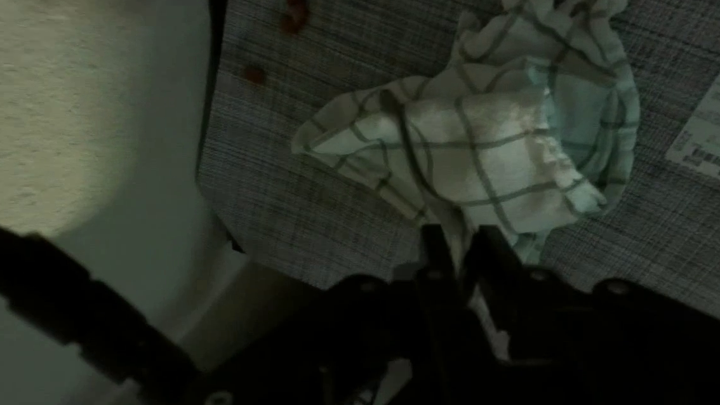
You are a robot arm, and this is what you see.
Can you measure the placemat at <319, 242> to the spoon at <418, 173>?
[A] 51 mm
[B] 92 mm
[C] 166 mm
[D] 300 mm
-> [C] 166 mm
How far does the spoon at <418, 173> lie from the point of view of this shot?
[A] 286 mm
[B] 1154 mm
[C] 574 mm
[D] 2321 mm
-> [A] 286 mm
I'd like the distance from the camera to the checked cloth at <509, 146>.
[A] 456 mm
[B] 58 mm
[C] 229 mm
[D] 115 mm
-> [C] 229 mm
Which of these two is further from the camera: point <520, 225>, the placemat at <319, 242>?
[A] the placemat at <319, 242>
[B] point <520, 225>
-> [A] the placemat at <319, 242>
What's the distance to point <373, 1> from the camera position?
[A] 757 mm
[B] 199 mm
[C] 485 mm
[D] 311 mm
-> [D] 311 mm
Give me the depth of point <532, 169>.
[A] 439 mm
[B] 828 mm
[C] 233 mm
[D] 1563 mm
-> [C] 233 mm
Please give distance of the checked cloth at <509, 146> from point <213, 7>.
[A] 272 mm
[B] 902 mm
[C] 496 mm
-> [A] 272 mm
What distance separates point <363, 181> from the camera?
[A] 360 mm
[B] 685 mm
-> [A] 360 mm
